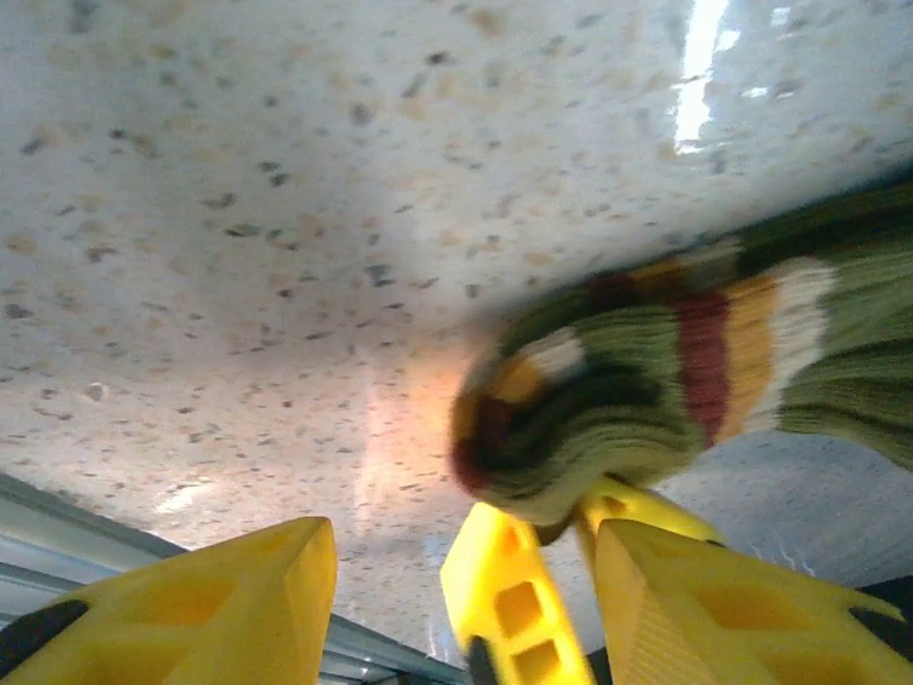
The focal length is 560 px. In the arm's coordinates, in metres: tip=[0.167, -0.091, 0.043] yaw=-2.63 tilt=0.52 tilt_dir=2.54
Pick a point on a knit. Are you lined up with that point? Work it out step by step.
Knit: at (775, 327)
Going straight down, the gripper lands at: (421, 369)
Error right in the image: about 0.066 m
Error up in the image: about 0.013 m
Image right, in the arm's axes = (cos(yaw), sin(yaw)) = (cos(-2.63), sin(-2.63)) = (-0.872, -0.490)
Image up, in the arm's axes = (-sin(yaw), cos(yaw)) = (0.490, -0.872)
Move = error right * image right + error up * image up = 0.066 * (-0.872, -0.490) + 0.013 * (0.490, -0.872) = (-0.051, -0.044) m
Goal = tip + move = (0.167, -0.091) + (-0.051, -0.044) = (0.116, -0.135) m
Length of the move = sqrt((-0.051)^2 + (-0.044)^2) = 0.067 m
Lined up (within 0.02 m)? 0.067 >= 0.02, so no
